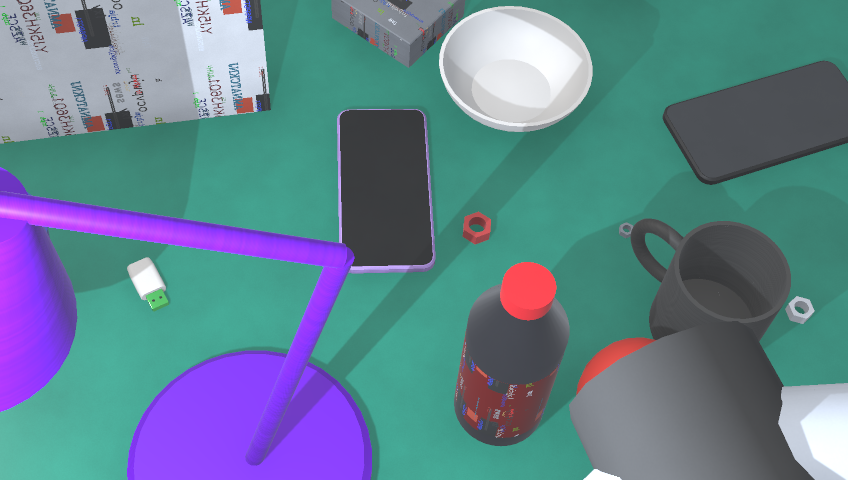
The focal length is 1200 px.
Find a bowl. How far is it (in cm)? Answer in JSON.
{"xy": [515, 68], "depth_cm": 95.0}
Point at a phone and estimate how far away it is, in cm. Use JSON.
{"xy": [385, 190], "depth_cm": 87.9}
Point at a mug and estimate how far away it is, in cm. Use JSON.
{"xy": [714, 276], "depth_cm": 85.2}
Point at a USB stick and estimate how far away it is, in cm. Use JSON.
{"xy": [148, 283], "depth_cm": 82.8}
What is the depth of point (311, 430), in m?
0.769
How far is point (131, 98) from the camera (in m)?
0.877
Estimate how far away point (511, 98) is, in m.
0.934
